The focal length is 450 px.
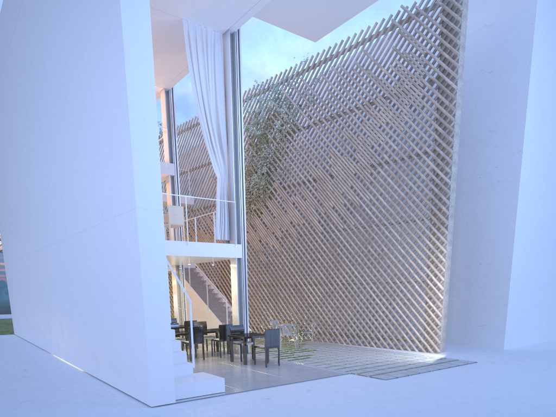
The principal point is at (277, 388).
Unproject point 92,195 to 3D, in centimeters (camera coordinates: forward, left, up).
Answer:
(373, 155, 161)

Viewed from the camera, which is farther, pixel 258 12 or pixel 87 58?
pixel 258 12

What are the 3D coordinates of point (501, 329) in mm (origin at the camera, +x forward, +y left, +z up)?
(6069, -3035, 792)

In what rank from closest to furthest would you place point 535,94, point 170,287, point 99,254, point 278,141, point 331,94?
point 99,254, point 535,94, point 331,94, point 278,141, point 170,287

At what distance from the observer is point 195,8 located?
185 inches

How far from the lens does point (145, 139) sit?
2.95 m

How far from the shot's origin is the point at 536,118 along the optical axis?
5.61 m

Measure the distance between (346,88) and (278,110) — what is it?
1.28 meters

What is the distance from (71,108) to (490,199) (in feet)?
16.6

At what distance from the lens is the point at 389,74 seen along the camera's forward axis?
18.5 ft

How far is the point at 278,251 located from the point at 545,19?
442 cm

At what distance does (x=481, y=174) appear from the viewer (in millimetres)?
5996

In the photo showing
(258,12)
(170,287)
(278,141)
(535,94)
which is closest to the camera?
(258,12)

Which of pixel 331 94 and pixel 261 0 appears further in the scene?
pixel 331 94

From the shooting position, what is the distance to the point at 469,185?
6.15 m

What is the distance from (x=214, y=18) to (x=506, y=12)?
3.59 metres

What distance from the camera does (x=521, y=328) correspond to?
6.28 m

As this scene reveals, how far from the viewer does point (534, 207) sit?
19.5ft

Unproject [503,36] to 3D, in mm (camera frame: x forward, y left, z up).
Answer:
(5541, -2798, 4360)

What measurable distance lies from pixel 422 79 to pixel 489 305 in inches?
116

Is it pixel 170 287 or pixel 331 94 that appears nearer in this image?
pixel 331 94

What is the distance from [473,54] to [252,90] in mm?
3489

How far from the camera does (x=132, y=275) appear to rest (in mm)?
3219
